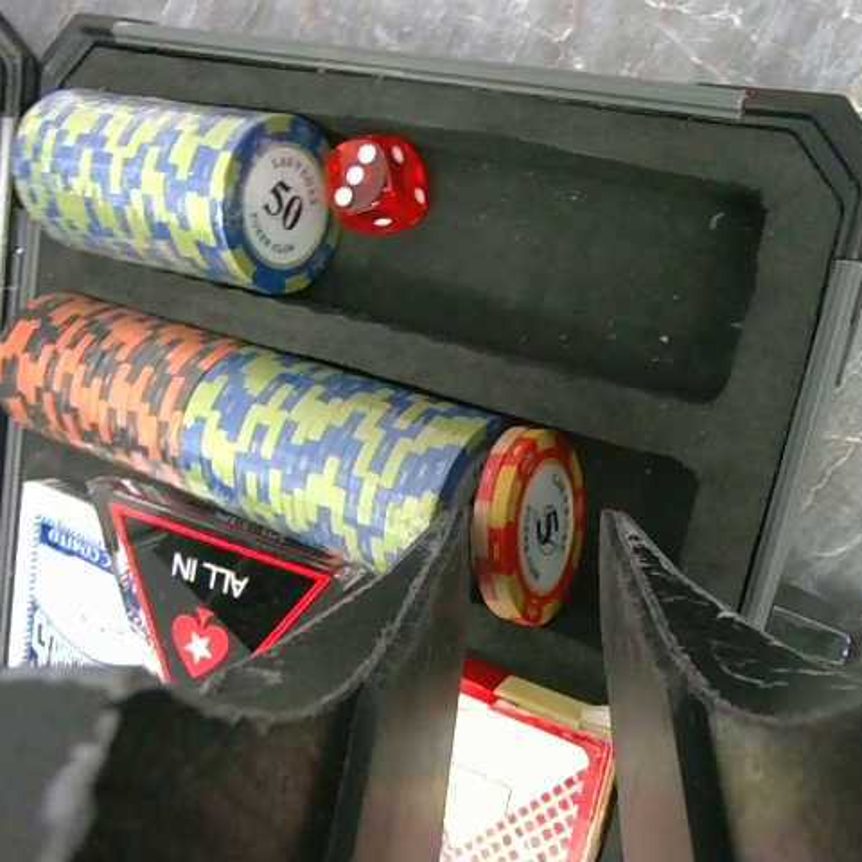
* **forward distance from the gripper tips along the tool axis to the red die @ <376, 182>:** 7 centimeters
* **the red die @ <376, 182> offset left or right of the fingertips:** 3 centimeters to the left
* **the red-white chip @ <530, 523> depth (from camera):** 15 centimeters
